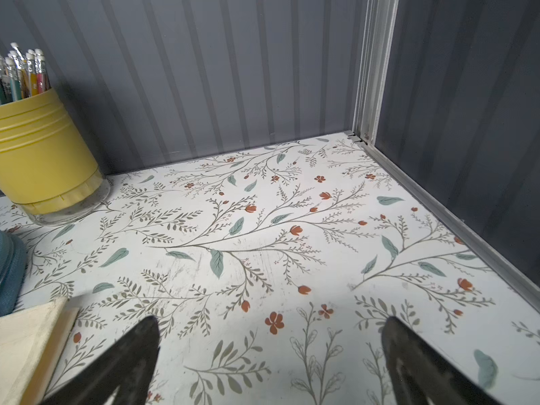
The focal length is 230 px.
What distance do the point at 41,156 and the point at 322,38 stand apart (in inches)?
17.82

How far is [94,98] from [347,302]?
1.640 feet

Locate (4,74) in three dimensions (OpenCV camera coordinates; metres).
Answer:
(-0.307, -0.138, 0.263)

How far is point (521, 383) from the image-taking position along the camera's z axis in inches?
6.07

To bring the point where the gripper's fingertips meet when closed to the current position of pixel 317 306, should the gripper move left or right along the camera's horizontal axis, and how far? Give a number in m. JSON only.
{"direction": "right", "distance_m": 0.041}

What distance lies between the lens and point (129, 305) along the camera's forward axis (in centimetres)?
22.7

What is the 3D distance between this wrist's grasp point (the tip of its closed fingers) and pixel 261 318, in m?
0.120

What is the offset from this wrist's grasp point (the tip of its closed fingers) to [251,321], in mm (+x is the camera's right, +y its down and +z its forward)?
(-18, 50, 108)

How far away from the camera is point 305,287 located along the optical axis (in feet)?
0.733

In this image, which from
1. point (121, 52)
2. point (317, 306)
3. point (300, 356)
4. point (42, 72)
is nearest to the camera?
point (300, 356)

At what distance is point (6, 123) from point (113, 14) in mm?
214

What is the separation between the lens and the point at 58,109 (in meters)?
0.299

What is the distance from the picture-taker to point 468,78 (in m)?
0.270

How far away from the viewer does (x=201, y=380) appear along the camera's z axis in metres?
0.175

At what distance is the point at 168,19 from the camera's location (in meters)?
0.357

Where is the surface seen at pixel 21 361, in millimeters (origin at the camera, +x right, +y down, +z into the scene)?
(-213, 128, 199)

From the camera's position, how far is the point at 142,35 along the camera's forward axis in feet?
1.197

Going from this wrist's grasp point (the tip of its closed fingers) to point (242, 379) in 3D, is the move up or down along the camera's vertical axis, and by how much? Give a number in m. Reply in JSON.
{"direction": "down", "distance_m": 0.075}

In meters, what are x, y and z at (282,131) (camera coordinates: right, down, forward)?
(0.028, -0.142, 0.483)

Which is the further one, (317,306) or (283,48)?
(283,48)

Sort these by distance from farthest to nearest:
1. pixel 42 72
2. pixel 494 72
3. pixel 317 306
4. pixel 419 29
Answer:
pixel 419 29 > pixel 42 72 > pixel 494 72 > pixel 317 306

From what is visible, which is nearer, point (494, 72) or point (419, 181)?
point (494, 72)

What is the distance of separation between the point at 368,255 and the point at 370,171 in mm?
160

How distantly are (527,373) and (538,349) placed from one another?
0.023m

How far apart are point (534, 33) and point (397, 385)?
313mm

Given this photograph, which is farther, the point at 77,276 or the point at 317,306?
the point at 77,276

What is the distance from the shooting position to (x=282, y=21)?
37.7cm
